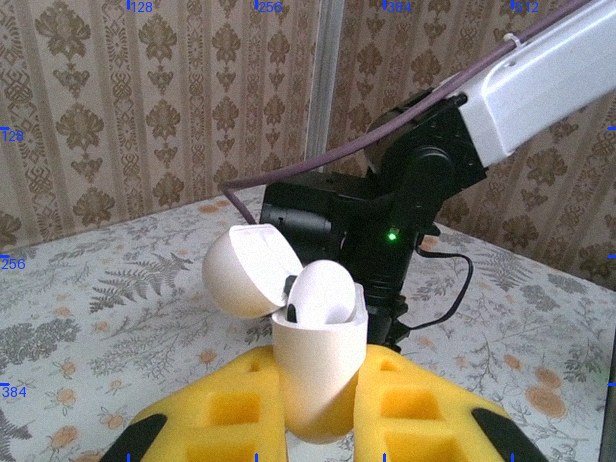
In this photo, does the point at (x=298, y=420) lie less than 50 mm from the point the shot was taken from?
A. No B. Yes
A
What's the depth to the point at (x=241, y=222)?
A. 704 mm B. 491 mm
A
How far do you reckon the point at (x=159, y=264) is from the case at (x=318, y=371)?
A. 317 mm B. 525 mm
B
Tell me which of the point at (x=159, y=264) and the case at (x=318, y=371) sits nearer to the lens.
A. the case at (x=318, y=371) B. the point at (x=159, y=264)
A
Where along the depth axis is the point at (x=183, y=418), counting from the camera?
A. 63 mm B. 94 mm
A
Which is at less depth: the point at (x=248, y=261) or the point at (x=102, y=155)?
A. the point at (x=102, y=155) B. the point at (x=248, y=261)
B
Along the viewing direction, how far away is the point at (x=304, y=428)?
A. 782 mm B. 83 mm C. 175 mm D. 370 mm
B
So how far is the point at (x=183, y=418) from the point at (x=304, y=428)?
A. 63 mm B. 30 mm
B
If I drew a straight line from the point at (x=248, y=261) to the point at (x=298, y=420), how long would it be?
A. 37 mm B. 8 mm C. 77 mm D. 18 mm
A
